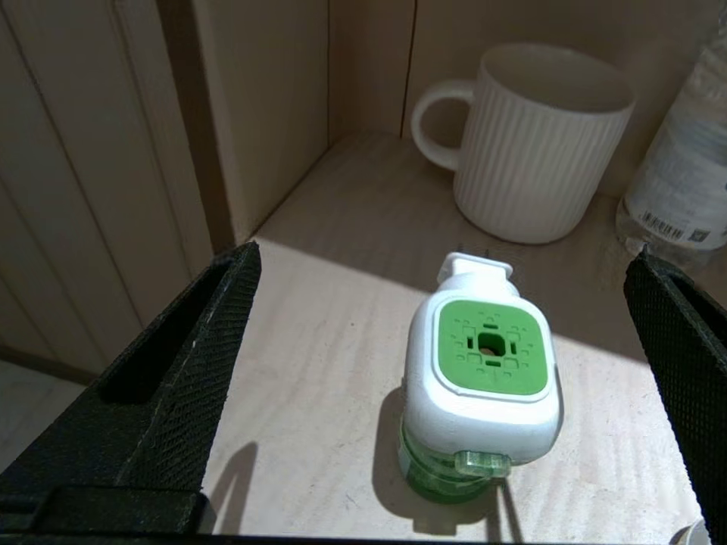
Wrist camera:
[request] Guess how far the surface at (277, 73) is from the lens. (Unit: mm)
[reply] ~261 mm
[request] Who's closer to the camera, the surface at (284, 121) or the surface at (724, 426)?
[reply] the surface at (724, 426)
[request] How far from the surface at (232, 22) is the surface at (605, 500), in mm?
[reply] ~254 mm
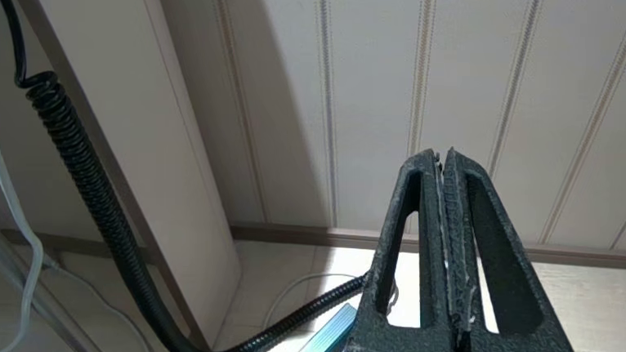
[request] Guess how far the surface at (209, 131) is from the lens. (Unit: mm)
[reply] ~834 mm
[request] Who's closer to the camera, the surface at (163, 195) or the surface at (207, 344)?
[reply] the surface at (163, 195)
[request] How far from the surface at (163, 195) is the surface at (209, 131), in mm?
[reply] ~206 mm
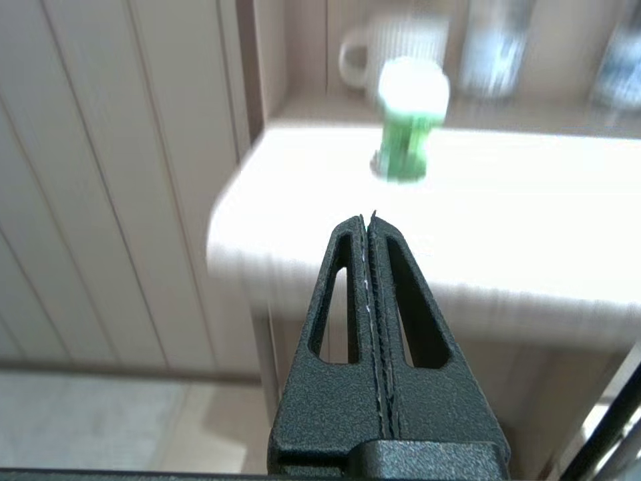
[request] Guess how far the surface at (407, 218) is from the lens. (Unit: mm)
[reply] ~318 mm
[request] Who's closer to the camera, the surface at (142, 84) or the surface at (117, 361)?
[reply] the surface at (142, 84)
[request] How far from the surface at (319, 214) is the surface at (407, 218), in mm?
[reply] ~65 mm
